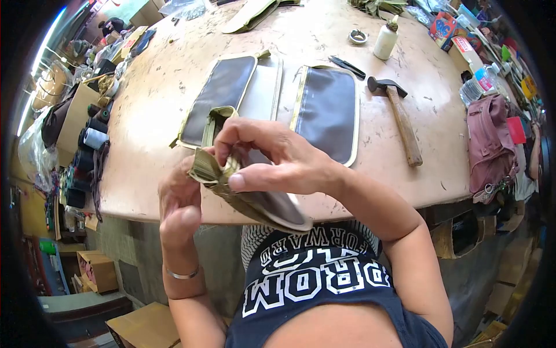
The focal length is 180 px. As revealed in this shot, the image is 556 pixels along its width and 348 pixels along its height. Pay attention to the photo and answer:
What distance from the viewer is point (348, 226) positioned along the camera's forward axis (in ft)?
1.17

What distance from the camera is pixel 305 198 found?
0.30m

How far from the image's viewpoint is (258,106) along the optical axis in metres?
0.33

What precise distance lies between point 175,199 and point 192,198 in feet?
0.12

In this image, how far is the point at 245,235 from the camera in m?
0.46

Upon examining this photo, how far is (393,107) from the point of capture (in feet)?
0.97

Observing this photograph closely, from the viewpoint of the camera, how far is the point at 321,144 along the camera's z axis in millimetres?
299

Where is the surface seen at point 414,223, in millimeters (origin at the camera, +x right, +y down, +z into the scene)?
(191, 68, 197)

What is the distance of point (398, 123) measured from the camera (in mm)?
287

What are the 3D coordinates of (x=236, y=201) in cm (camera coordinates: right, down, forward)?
(-3.6, 2.0, 13.7)

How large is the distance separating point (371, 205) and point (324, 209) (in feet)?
0.37

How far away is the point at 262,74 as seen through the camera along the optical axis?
32.8 cm

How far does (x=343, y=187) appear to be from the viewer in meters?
0.17

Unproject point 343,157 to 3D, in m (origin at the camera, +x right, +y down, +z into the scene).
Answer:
(0.107, -0.033, 0.298)

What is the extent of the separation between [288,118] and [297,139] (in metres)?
0.21
